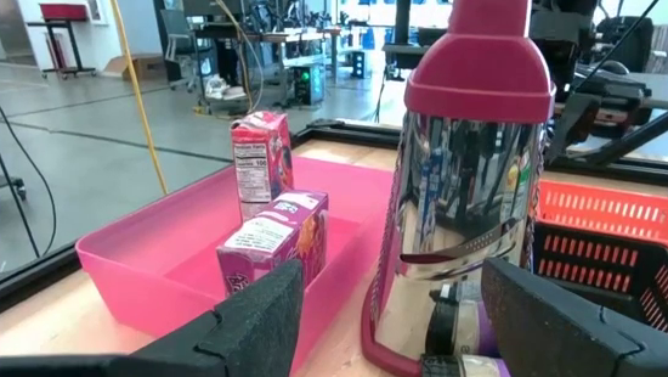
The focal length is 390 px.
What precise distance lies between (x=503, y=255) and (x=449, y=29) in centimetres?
12.9

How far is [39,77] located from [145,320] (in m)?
6.577

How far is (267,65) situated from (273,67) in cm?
6.9

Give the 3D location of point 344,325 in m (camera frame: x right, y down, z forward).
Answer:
(0.008, 0.109, 0.310)

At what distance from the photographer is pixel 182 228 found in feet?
1.281

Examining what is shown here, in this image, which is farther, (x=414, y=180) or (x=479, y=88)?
(x=414, y=180)

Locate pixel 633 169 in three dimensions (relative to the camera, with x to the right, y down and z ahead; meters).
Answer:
(0.463, -0.029, 0.581)

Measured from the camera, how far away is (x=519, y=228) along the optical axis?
0.222 m

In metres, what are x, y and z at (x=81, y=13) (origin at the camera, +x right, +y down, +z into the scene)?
(-3.089, -2.137, 5.041)

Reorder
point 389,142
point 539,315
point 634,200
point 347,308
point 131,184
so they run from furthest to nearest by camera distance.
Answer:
point 131,184
point 389,142
point 634,200
point 347,308
point 539,315

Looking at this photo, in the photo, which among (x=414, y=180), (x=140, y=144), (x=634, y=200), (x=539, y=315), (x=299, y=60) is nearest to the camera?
(x=539, y=315)

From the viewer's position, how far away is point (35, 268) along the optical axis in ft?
1.184

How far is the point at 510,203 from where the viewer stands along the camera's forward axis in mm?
214

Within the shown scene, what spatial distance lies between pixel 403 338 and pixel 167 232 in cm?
23.9

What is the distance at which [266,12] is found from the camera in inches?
149.36

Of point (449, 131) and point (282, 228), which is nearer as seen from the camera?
point (449, 131)

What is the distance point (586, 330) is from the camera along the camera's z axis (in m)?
0.062

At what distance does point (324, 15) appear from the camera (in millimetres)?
4275

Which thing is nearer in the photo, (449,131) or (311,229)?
(449,131)

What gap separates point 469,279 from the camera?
9.17 inches

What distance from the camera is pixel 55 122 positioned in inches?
153.64

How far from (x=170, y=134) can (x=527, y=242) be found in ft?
12.243

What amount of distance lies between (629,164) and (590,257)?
1.217ft
